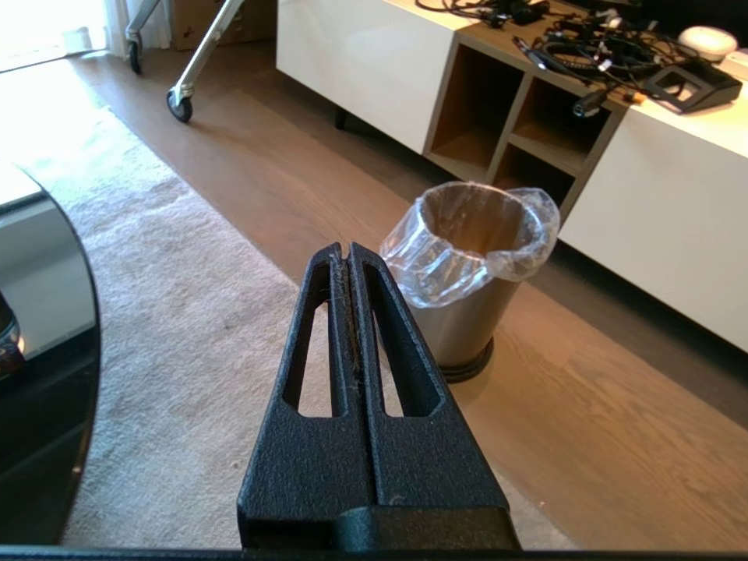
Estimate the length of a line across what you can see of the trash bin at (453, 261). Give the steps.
Actual span: about 21.1 cm
Edges: (395, 228), (512, 295)
Span in pixels = sqrt((512 - 395)^2 + (295 - 228)^2) = 135 px
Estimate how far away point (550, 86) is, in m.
1.03
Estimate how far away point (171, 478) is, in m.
0.81
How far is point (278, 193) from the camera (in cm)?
134.1
